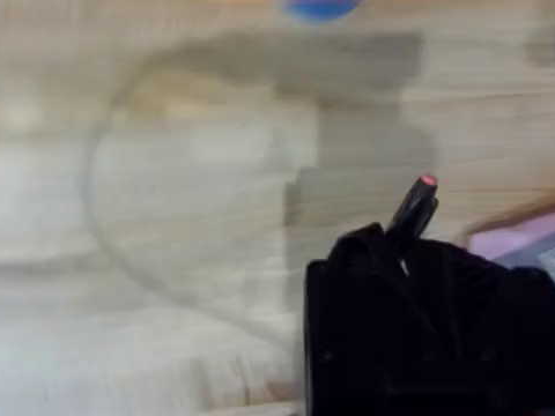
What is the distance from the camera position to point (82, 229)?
31.6 cm

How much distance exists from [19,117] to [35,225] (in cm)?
7.7

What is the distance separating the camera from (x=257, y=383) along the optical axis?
1.116 ft

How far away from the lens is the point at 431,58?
11.70 inches

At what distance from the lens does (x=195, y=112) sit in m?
0.302

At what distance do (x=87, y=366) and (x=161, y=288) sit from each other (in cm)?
8.8

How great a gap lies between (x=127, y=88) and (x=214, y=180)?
0.086 m

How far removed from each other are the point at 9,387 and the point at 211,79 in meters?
0.284

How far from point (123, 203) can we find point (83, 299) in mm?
81

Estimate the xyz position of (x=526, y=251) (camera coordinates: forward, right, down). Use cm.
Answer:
(28.3, 17.2, 3.0)

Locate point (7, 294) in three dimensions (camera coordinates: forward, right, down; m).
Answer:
(0.323, -0.201, 0.064)

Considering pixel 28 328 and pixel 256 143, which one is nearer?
pixel 256 143

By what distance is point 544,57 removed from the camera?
29.8cm

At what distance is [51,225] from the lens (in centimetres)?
31.5

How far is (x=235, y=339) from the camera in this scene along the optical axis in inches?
13.13

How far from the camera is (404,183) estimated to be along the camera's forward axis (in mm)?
313

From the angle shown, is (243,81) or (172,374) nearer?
(243,81)

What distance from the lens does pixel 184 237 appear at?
31.8 centimetres

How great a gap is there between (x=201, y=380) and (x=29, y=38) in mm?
277

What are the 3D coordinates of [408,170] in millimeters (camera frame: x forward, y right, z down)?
(312, 99, -28)
